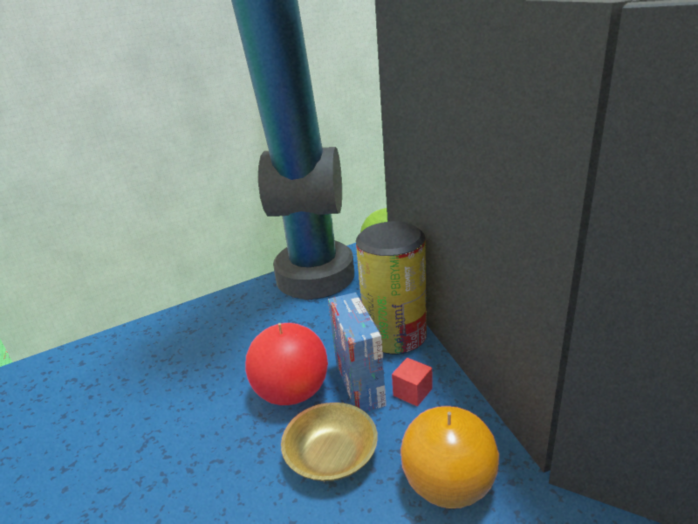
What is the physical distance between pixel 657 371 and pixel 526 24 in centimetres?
21.2

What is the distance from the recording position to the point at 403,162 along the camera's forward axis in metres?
0.518

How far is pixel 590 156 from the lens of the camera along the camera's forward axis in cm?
26.8

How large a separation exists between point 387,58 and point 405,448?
35.4cm

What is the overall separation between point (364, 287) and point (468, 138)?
0.591 ft

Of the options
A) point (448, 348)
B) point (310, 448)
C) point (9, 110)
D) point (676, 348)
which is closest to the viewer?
point (676, 348)

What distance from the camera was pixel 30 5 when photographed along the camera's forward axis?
2.052 feet

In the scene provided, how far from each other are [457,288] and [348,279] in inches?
7.83

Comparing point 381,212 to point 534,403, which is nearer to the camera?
point 534,403

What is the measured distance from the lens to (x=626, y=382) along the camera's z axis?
0.307m

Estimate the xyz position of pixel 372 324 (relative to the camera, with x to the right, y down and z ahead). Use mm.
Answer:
(20, 53, 436)

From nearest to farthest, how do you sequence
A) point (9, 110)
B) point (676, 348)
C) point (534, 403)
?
point (676, 348) < point (534, 403) < point (9, 110)

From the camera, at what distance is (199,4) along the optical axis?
2.353ft

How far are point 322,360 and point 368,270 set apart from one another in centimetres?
9.3

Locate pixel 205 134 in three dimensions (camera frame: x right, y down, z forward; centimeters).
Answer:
(-22.1, -19.7, 79.1)

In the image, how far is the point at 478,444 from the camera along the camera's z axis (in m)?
0.347

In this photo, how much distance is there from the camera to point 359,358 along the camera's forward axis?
427 mm

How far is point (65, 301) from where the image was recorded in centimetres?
78.3

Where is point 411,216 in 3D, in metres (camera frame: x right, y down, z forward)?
(0.065, -0.047, 0.531)

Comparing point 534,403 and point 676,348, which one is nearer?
point 676,348

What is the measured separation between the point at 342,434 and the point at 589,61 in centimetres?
32.8

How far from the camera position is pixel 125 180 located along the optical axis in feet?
2.487

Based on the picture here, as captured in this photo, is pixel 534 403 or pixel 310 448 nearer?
pixel 534 403
